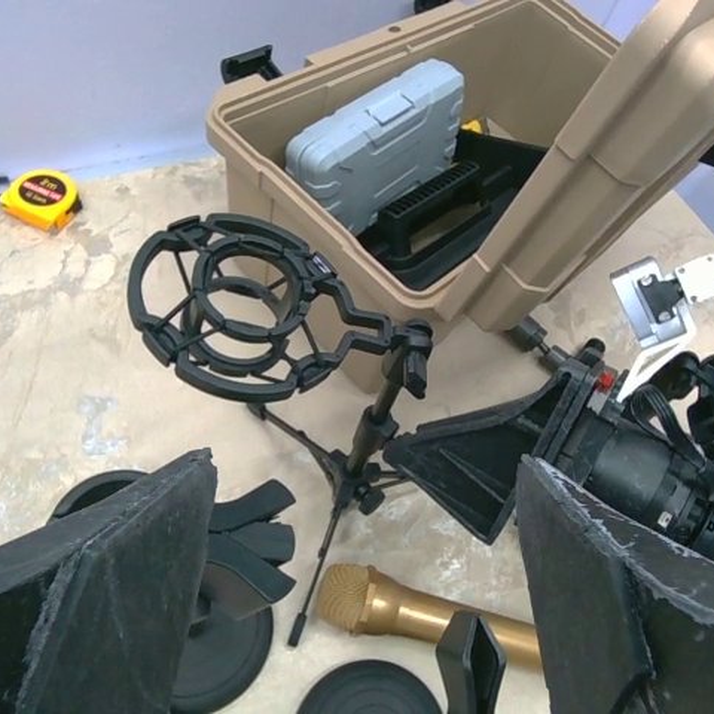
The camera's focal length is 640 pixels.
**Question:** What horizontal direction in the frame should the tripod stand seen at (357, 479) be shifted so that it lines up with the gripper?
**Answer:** right

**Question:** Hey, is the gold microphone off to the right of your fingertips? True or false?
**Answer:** false

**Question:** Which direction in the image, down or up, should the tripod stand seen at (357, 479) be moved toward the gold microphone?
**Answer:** down

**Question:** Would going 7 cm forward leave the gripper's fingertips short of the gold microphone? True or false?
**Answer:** true

